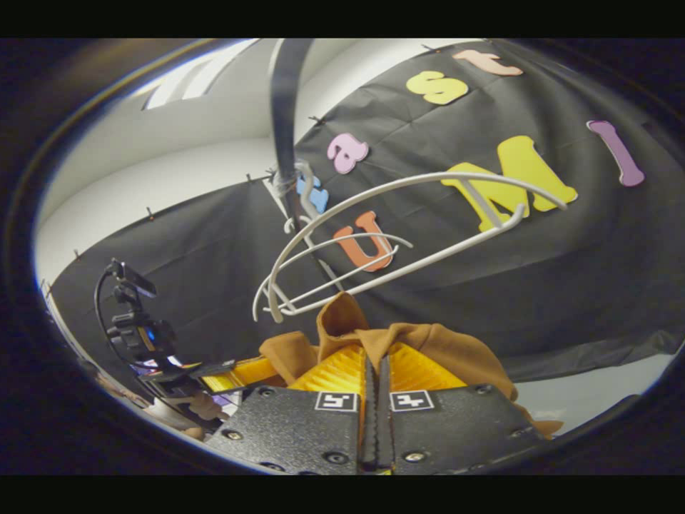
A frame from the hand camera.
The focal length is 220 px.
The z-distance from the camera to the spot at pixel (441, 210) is 66.8 cm.
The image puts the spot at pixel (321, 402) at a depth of 6.3 cm.
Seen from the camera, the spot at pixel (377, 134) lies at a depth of 66.4 cm.
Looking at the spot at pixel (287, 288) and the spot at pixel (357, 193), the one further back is the spot at pixel (287, 288).
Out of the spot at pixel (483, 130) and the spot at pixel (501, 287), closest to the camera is the spot at pixel (483, 130).
